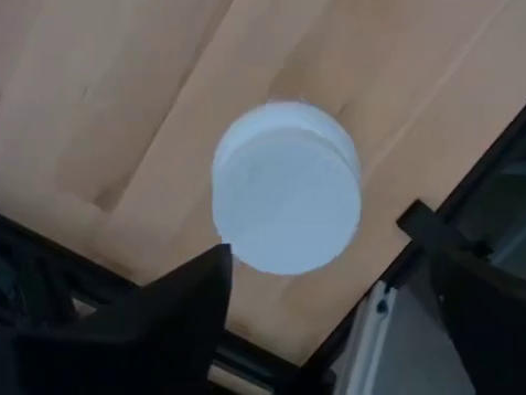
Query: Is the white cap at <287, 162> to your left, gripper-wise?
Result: yes
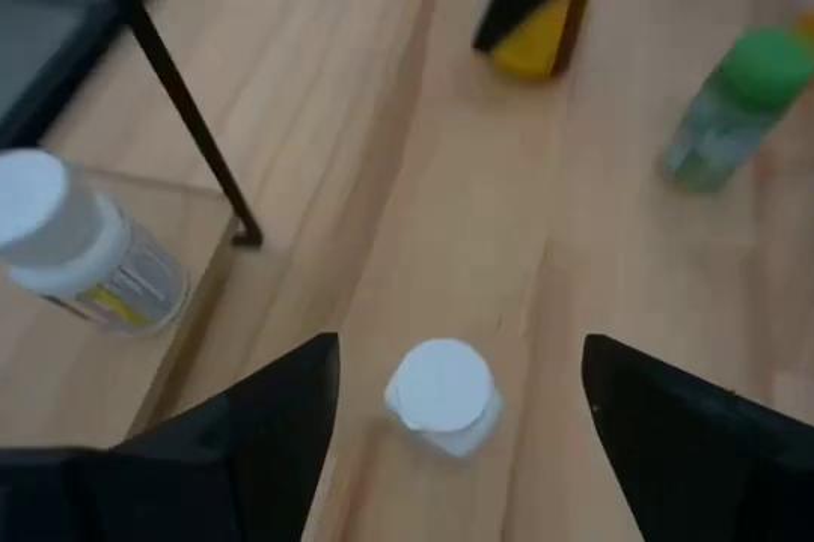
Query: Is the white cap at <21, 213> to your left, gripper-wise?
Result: yes
